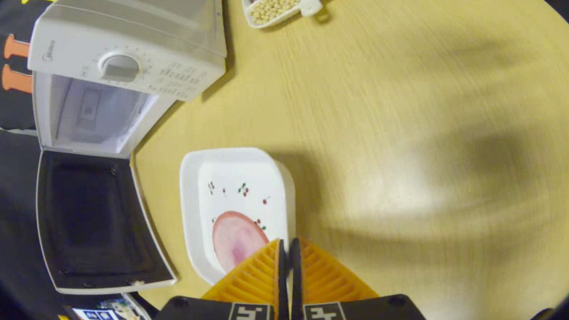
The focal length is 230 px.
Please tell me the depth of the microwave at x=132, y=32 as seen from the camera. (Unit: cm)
14.3 cm
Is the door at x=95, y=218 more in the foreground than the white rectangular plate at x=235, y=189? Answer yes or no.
no
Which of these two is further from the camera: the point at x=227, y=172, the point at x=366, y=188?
the point at x=227, y=172
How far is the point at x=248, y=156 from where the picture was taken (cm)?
18.3 cm
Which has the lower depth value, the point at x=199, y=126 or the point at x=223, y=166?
the point at x=223, y=166
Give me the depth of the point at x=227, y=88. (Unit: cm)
26.1 cm
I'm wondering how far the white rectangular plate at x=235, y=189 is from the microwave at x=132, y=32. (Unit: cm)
20.1 cm
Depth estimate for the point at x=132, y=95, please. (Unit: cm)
35.3 cm
